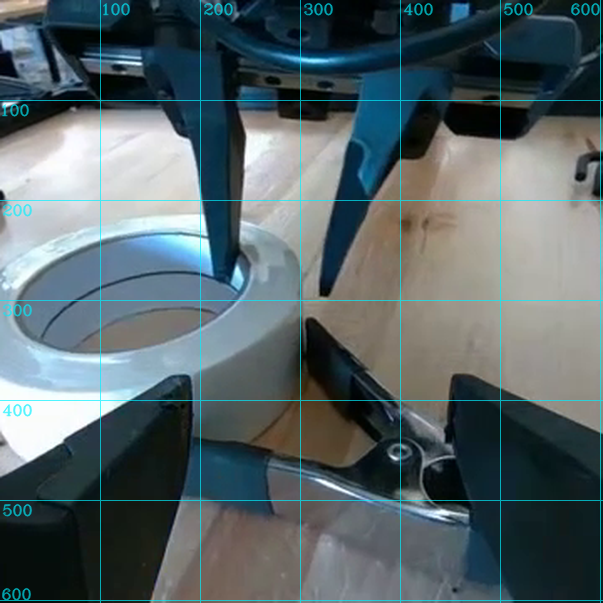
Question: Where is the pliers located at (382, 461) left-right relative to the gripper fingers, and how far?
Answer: 16 millimeters to the right

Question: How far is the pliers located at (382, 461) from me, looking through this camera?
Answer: 136 millimeters

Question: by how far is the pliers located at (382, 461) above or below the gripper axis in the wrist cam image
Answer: 28 millimeters down

